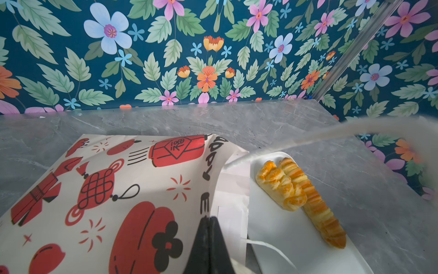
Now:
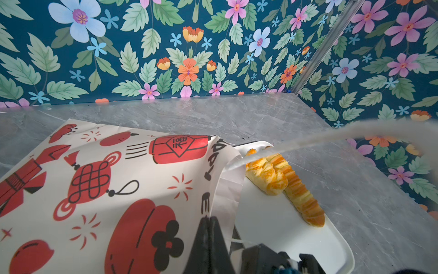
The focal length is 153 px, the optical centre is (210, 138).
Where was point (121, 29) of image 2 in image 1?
[146, 40]
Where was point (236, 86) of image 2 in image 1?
[254, 92]
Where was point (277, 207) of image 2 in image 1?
[294, 223]
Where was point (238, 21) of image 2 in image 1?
[259, 29]
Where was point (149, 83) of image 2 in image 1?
[169, 90]
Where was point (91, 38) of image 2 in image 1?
[119, 50]
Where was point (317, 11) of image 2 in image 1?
[345, 15]
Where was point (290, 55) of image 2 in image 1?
[313, 61]
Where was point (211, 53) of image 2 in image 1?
[231, 60]
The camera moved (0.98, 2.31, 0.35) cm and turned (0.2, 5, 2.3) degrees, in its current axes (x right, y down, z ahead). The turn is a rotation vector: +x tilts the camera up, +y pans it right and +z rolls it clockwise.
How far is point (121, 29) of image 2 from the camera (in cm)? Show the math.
In image 1: (146, 40)
Lens distortion: small, but non-square pixels can throw off triangulation
Estimated depth: about 35.3 cm
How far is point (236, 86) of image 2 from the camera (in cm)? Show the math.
In image 1: (254, 92)
Lens distortion: small
Corrected for the turn = (254, 92) rotated by (-0.2, -5, -2.3) degrees = (238, 92)
Disparity in y = 92 - 86 = 6 px, too small to triangulate
Estimated depth: about 62.7 cm
